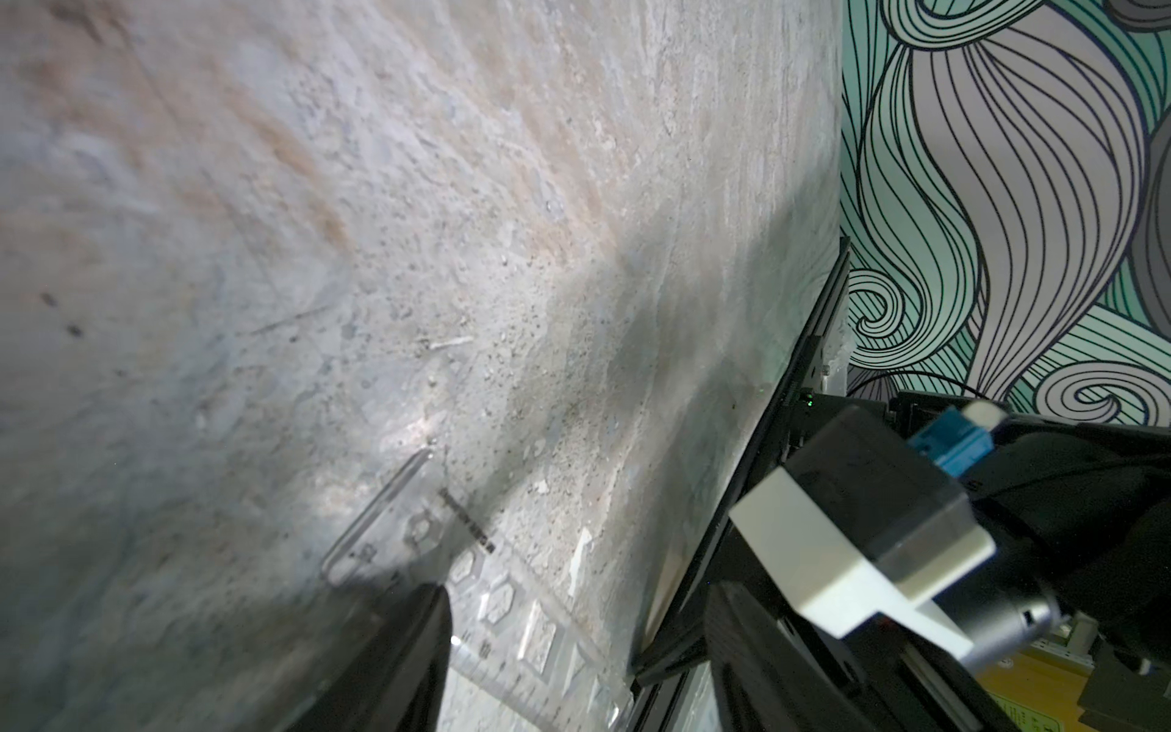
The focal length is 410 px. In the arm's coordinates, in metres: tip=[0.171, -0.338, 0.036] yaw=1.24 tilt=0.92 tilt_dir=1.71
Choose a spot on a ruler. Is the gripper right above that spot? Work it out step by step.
Ruler: pixel (522, 649)
Spot straight below the gripper: (492, 557)
Gap right in the picture ≈ 0.012 m
Gap up in the picture ≈ -0.034 m
Picture right, in the arm's axes = (cos(yaw), sin(yaw)) = (cos(1.24), sin(1.24)) = (0.325, 0.946)
Picture up, in the arm's axes = (-sin(yaw), cos(yaw)) = (-0.946, 0.325)
Move = gap right · picture right + gap up · picture up = 0.012 · (0.325, 0.946) + (-0.034) · (-0.946, 0.325) = (0.036, 0.000) m
New position = tip + move = (0.171, -0.338) + (0.036, 0.000) = (0.207, -0.338) m
Length of the move = √(0.036² + 0.000²) = 0.036 m
Lined up (within 0.02 m)? 0.036 ≥ 0.02, so no
